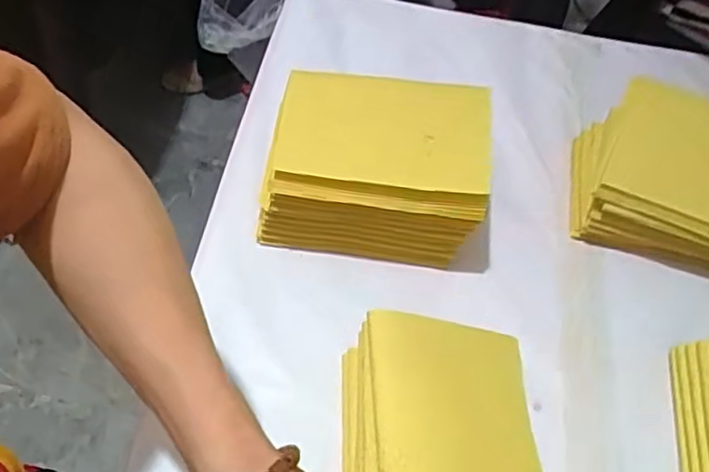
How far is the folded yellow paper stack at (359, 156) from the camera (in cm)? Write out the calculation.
Opposite edges: (264, 172), (491, 171)
Physical span ≈ 18.5 cm
Span in pixels = √((491 − 264)² + (172 − 171)²) = 227 px
Focal length ≈ 660 px
Depth = focal length × physical span ÷ span in pixels = 660 × 18.5 ÷ 227 = 53.8 cm
